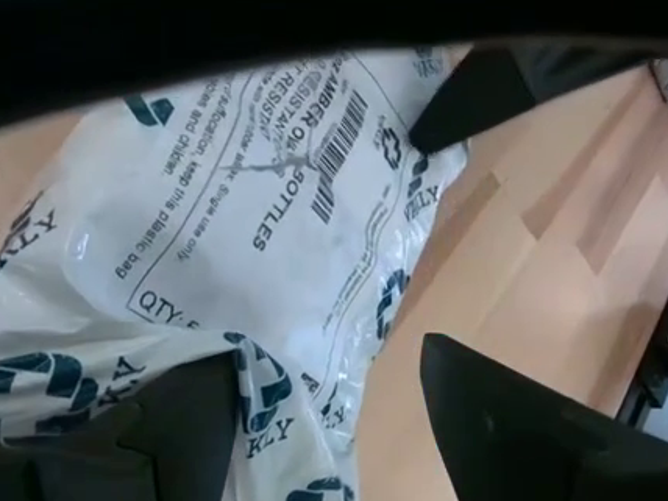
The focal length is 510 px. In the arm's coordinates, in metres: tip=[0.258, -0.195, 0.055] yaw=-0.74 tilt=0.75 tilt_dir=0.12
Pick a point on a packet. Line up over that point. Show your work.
Packet: at (286, 406)
Where the gripper would land: (300, 359)
Gap right in the picture: about -0.007 m
Gap up in the picture: about -0.010 m
Picture right, in the arm's axes = (cos(yaw), sin(yaw)) = (cos(-0.74), sin(-0.74)) = (0.738, -0.674)
Picture up, in the arm's axes = (-sin(yaw), cos(yaw)) = (0.674, 0.738)
Move = gap right * picture right + gap up * picture up = -0.007 * (0.738, -0.674) + (-0.010) * (0.674, 0.738) = (-0.012, -0.003) m
Goal = tip + move = (0.258, -0.195) + (-0.012, -0.003) = (0.246, -0.198) m
Length of the move = sqrt((-0.012)^2 + (-0.003)^2) = 0.012 m
Lined up to begin with (within 0.02 m)? 0.012 < 0.02, so yes
